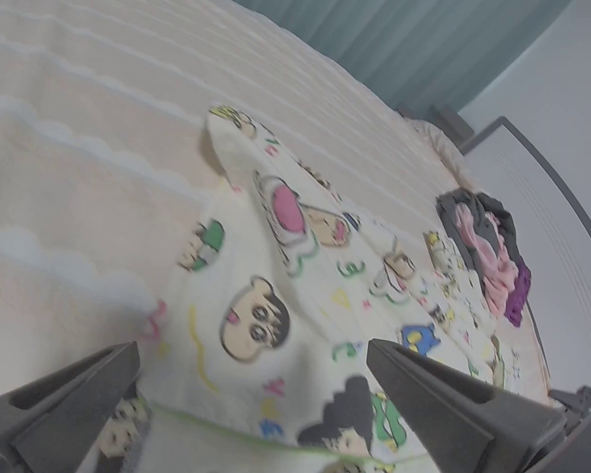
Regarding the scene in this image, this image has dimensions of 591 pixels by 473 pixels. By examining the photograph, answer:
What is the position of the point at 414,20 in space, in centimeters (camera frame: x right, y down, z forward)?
(67.6, -109.5, 99.6)

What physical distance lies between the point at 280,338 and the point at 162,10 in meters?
0.513

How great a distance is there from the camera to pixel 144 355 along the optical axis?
0.088m

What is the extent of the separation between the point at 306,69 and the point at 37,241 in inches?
24.49

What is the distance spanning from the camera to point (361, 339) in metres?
0.162

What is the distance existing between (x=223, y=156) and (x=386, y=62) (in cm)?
148.6

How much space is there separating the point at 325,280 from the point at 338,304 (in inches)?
0.71

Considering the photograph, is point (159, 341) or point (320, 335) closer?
point (159, 341)

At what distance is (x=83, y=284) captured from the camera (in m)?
0.083

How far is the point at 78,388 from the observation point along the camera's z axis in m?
0.046

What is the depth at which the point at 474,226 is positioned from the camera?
1.698 feet

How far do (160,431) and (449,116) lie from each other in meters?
1.966

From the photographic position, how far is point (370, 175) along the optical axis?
366mm

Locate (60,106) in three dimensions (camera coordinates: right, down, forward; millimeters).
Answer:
(-155, -89, 109)

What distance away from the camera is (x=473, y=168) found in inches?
51.06

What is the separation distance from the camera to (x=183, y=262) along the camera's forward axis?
0.121m

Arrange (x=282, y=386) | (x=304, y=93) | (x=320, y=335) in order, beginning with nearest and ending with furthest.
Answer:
(x=282, y=386)
(x=320, y=335)
(x=304, y=93)

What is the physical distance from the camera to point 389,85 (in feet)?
4.264

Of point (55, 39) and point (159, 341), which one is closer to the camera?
point (159, 341)

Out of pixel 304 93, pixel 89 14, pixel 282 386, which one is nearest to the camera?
pixel 282 386

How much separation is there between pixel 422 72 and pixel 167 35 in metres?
1.600

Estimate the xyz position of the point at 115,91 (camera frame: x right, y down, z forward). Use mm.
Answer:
(-138, -116, 146)

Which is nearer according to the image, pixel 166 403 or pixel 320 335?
pixel 166 403
